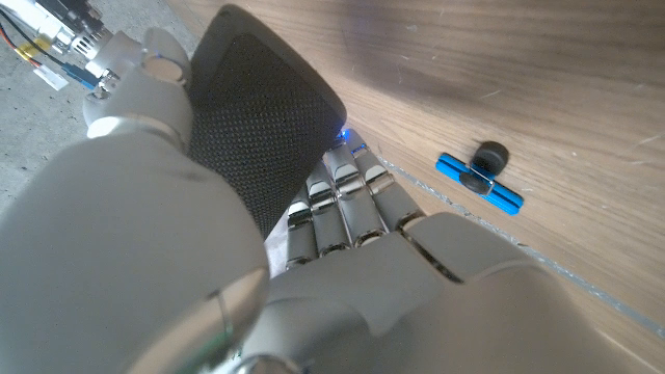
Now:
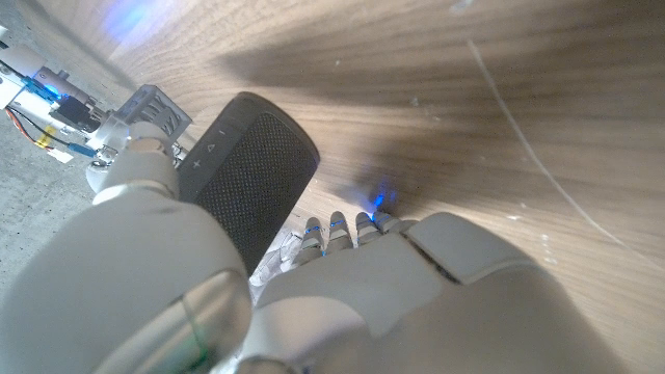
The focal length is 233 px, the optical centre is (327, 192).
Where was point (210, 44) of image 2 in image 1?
out of view
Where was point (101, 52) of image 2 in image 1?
out of view
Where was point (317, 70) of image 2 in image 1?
out of view
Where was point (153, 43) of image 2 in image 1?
out of view
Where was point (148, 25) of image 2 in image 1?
out of view
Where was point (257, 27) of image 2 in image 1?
out of view
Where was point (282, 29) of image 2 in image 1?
out of view
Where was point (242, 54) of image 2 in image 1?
out of view
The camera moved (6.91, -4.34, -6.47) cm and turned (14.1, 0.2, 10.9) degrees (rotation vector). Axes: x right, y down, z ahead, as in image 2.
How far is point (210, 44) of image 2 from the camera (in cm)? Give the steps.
In image 1: out of view, so can't triangulate
Depth ≈ 13.8 cm
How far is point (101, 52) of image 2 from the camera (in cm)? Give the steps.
In image 1: out of view, so can't triangulate
Depth ≈ 31.0 cm
